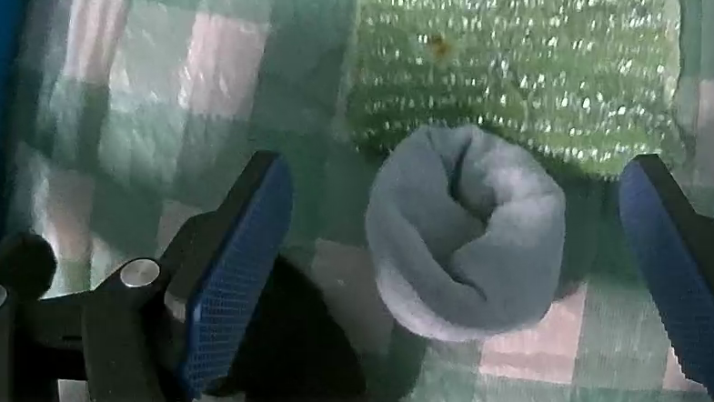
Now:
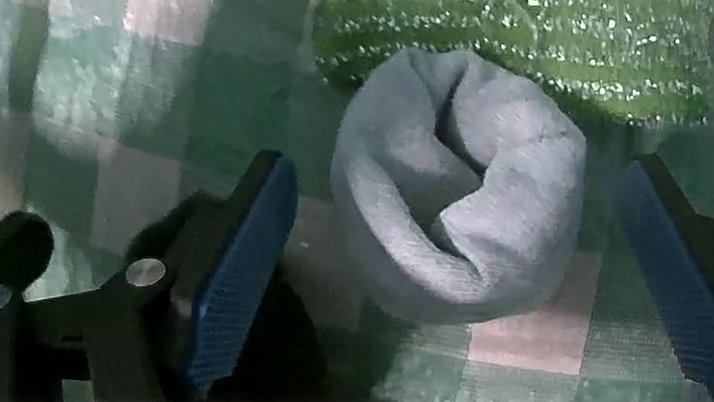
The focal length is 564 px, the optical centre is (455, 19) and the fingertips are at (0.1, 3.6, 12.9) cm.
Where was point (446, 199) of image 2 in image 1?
[457, 243]
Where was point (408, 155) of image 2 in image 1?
[427, 210]
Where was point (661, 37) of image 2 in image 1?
[630, 108]
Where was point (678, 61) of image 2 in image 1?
[644, 127]
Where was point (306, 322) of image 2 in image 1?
[348, 349]
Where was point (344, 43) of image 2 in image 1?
[373, 120]
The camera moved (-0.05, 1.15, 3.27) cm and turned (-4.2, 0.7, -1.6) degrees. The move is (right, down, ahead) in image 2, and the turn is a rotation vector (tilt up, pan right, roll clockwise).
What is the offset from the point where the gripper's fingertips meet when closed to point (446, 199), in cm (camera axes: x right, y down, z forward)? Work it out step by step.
Match in image 1: (457, 243)
Lens distortion: small
Without the rotation = (457, 243) rotated by (4.2, -0.7, 1.6) degrees = (445, 196)
Parallax in y = 196 − 199 = -3 px, too small to triangulate
Depth ≈ 10.7 cm
Right of the camera = (x − centre x) × depth / focal length = (446 − 455) × 10.7 / 564 = -0.2 cm
Down from the camera = (y − centre y) × depth / focal length = (199 − 19) × 10.7 / 564 = 3.4 cm
Offset = (right, down, depth) − fingertips = (-0.2, 3.4, 10.7) − (0.1, 3.6, 12.9) = (-0.3, -0.2, -2.2) cm
Between the fingers? yes
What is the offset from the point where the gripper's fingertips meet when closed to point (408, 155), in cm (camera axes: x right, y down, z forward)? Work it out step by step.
Match in image 1: (427, 210)
Lens distortion: small
Without the rotation = (427, 210) rotated by (4.2, -0.7, 1.6) degrees = (416, 164)
Parallax in y = 164 − 155 = 9 px, too small to triangulate
Depth ≈ 11.0 cm
Right of the camera = (x − centre x) × depth / focal length = (408 − 455) × 11.0 / 564 = -0.9 cm
Down from the camera = (y − centre y) × depth / focal length = (155 − 19) × 11.0 / 564 = 2.7 cm
Offset = (right, down, depth) − fingertips = (-0.9, 2.7, 11.0) − (0.1, 3.6, 12.9) = (-1.0, -0.9, -1.9) cm
Between the fingers? maybe
